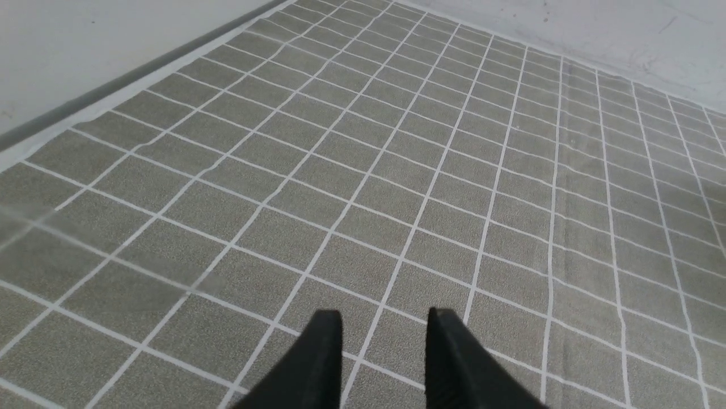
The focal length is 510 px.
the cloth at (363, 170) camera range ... 0.37 m
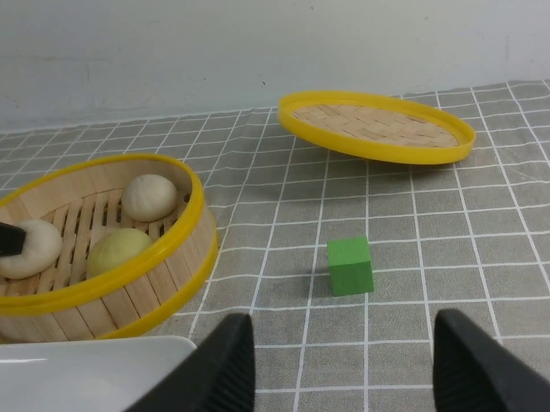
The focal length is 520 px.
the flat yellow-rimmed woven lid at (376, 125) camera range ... 0.63 m
